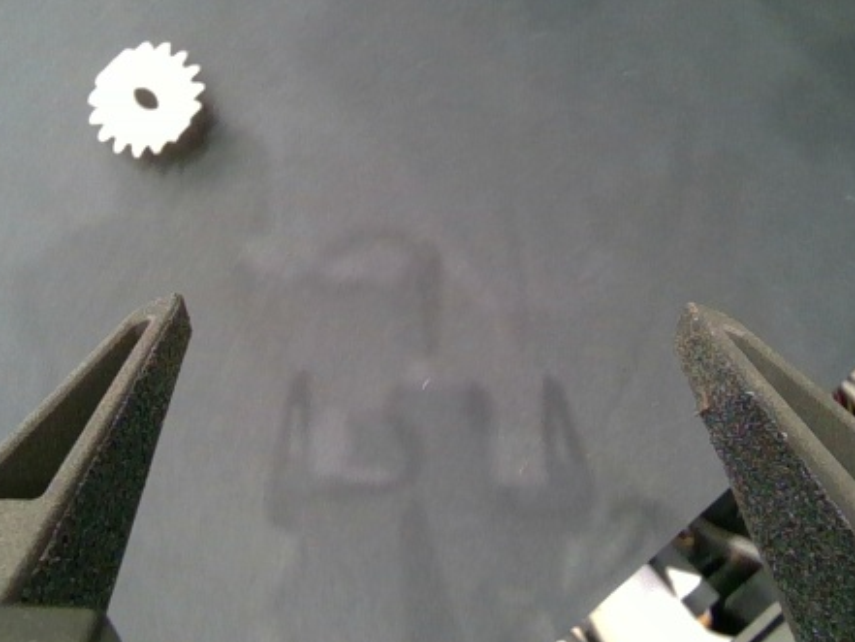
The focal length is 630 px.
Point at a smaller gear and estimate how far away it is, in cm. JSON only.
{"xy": [144, 96], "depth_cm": 25.3}
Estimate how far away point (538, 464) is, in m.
0.26
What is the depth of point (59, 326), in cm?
26.9
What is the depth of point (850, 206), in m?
0.27
